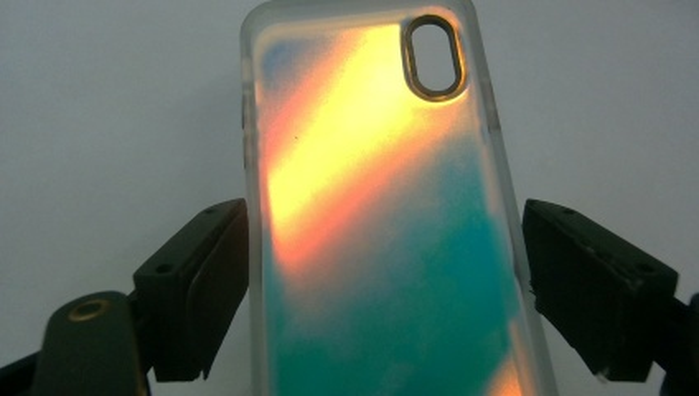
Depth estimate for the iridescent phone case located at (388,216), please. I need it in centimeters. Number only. 9
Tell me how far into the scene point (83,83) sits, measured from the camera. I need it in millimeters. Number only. 171
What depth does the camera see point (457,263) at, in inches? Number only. 3
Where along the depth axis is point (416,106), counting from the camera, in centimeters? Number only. 9
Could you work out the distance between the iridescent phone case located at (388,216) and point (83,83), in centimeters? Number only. 17
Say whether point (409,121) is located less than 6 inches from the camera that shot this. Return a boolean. True
